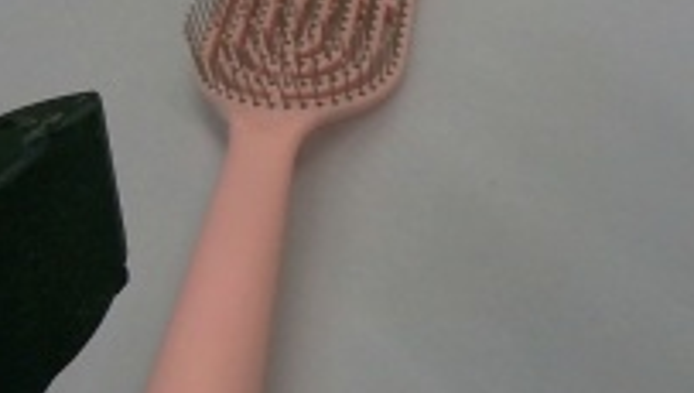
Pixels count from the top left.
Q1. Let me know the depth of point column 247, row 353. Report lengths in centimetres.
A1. approx. 19.4 cm

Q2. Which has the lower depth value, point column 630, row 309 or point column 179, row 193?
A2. point column 630, row 309

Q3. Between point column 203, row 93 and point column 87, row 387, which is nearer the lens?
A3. point column 87, row 387

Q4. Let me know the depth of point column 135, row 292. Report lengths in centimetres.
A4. approx. 22.5 cm

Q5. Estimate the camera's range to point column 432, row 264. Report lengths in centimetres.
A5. approx. 22.0 cm

